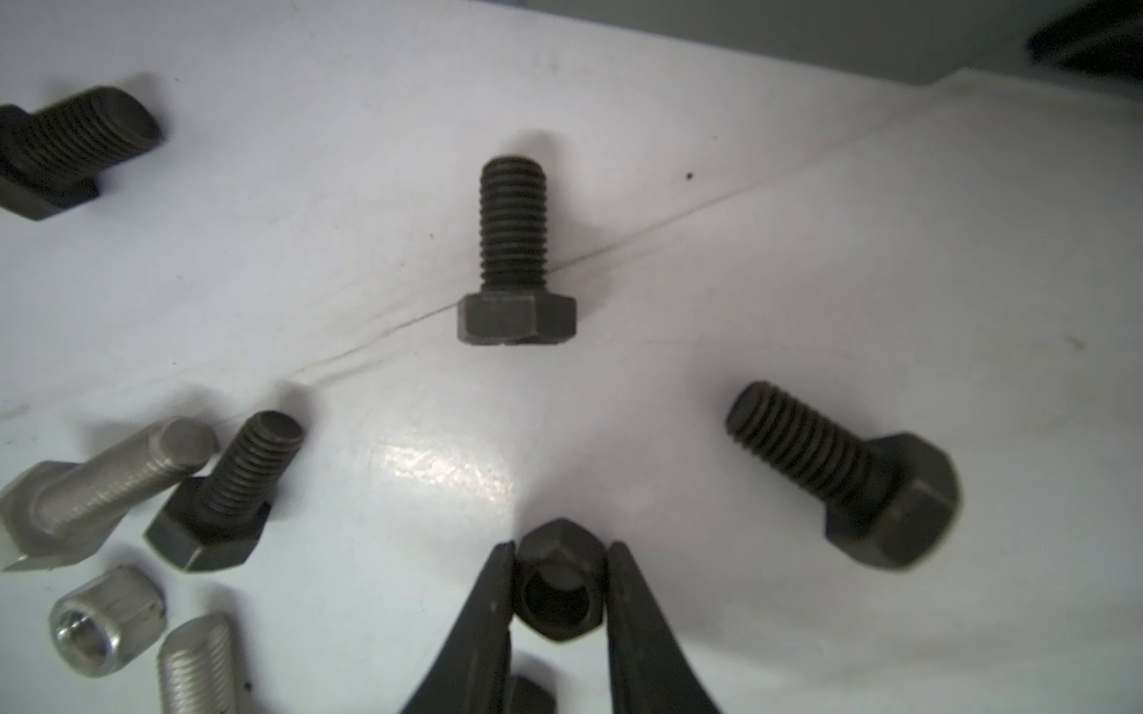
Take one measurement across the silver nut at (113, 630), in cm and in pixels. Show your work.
Real size: about 2.4 cm
Edges: (87, 583), (130, 661)
Apparent size = sqrt((130 - 87)^2 + (661 - 583)^2) = 89 px
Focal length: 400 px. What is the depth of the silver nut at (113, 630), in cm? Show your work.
Distance from the camera = focal length * real size / apparent size = 400 * 2.4 / 89 = 10.8 cm
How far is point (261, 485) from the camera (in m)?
0.10
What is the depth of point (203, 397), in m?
0.11
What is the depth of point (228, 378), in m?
0.10
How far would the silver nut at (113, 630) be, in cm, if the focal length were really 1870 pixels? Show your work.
Distance from the camera = focal length * real size / apparent size = 1870 * 2.4 / 89 = 50.4 cm
